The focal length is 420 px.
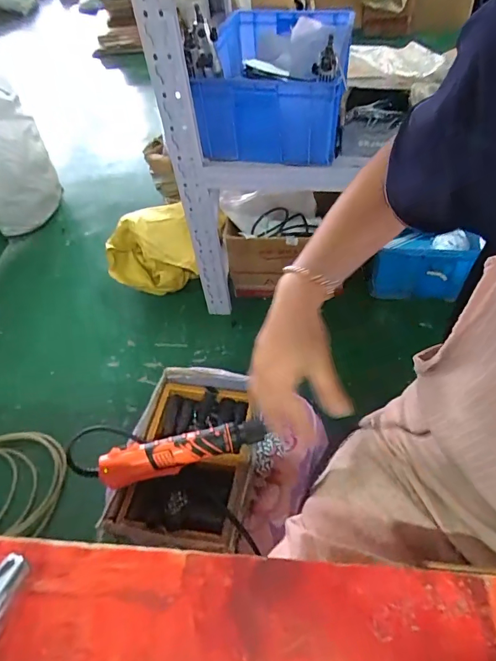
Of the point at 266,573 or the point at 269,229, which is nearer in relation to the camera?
the point at 266,573

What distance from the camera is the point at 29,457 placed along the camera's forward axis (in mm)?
1235

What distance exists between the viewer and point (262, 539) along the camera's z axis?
60.5 centimetres

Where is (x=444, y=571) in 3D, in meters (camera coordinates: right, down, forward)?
(0.133, 0.161, 0.288)

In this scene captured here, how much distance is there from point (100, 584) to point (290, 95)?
3.050ft

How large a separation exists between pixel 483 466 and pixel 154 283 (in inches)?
54.36

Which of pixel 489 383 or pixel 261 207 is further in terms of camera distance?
pixel 261 207

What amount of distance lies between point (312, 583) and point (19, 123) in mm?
1859

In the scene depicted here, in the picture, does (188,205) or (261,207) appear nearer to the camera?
(188,205)

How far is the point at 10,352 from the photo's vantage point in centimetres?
154.1

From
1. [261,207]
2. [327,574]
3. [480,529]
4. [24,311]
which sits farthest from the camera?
[24,311]

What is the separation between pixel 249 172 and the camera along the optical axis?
103.1 centimetres

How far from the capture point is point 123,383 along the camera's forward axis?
4.449 feet

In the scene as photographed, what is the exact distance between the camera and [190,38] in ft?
2.82

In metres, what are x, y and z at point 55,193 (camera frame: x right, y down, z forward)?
(-0.934, -0.675, 2.025)

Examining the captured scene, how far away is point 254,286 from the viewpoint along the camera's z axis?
1483mm

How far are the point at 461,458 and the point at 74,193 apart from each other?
224.0cm

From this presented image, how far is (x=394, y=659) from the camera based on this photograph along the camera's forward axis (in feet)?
0.87

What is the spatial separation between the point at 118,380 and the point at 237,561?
113.1 centimetres

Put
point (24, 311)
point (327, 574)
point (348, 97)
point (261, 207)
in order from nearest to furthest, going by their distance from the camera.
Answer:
point (327, 574) → point (348, 97) → point (261, 207) → point (24, 311)

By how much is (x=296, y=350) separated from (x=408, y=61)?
1.26 metres

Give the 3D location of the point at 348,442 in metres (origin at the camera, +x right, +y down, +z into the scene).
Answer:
(0.108, 0.118, 0.452)

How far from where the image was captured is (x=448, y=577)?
28.5cm
